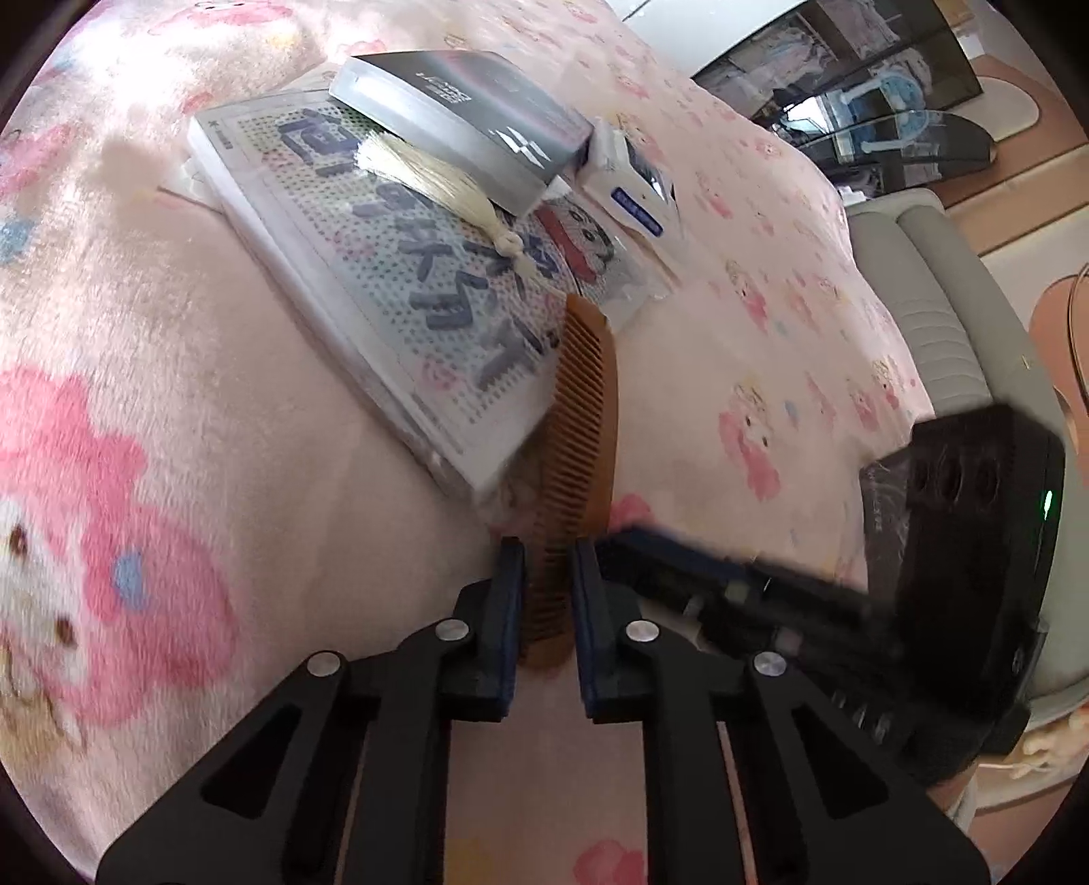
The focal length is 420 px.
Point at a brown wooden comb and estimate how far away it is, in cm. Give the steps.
Position in the image: (579, 436)
Edges: (539, 479), (612, 492)
Size in pixels = √((612 − 539)² + (492 − 479)²) = 74 px
Physical size ≈ 2.4 cm
Depth = focal length × physical size ÷ size in pixels = 420 × 2.4 ÷ 74 = 13.6 cm
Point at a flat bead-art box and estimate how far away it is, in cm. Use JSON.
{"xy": [382, 286], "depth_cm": 10.5}
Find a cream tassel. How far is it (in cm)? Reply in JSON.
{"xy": [435, 183], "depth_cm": 13.1}
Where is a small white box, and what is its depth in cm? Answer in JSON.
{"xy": [632, 183], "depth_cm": 23.3}
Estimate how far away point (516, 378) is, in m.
0.13
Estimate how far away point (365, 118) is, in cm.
12.0
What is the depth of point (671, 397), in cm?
20.3
